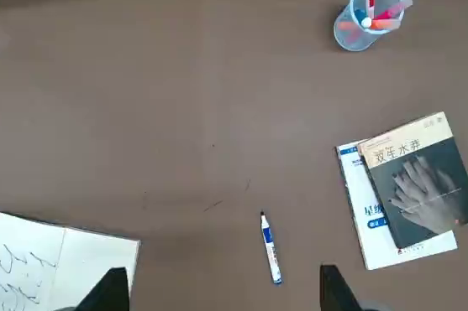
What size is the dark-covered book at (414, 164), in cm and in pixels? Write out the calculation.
True size ≈ 20.7 cm
Opposite edges: (400, 127), (441, 233)
Size in the image = √((441 - 400)² + (233 - 127)²) = 114 px
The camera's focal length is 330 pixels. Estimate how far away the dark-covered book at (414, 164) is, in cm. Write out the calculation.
Distance = focal length · true size / size in the image = 330 · 20.7 / 114 = 59.9 cm
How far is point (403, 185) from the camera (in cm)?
58.7
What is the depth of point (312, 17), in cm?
62.1
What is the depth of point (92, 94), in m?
0.614
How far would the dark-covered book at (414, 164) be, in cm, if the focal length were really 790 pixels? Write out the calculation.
Distance = focal length · true size / size in the image = 790 · 20.7 / 114 = 143.4 cm
